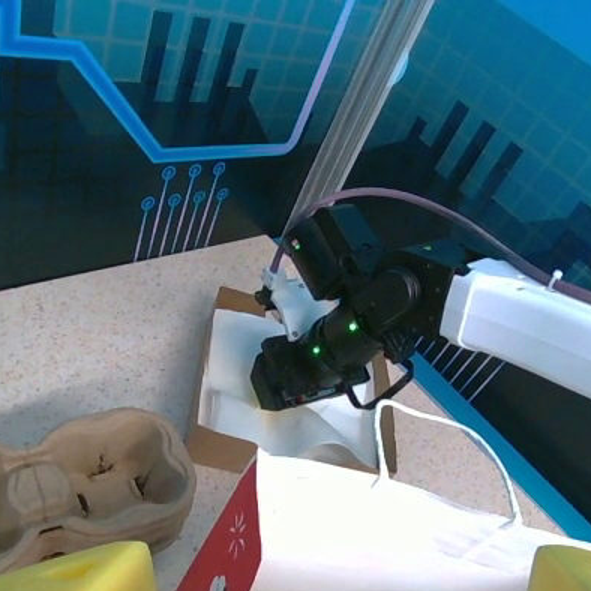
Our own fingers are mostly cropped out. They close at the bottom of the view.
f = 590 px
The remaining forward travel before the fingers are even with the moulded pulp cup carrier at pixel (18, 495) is 22.8 cm.
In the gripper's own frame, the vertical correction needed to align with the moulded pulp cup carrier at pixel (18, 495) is 18.1 cm down.
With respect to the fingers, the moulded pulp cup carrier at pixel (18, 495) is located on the left.
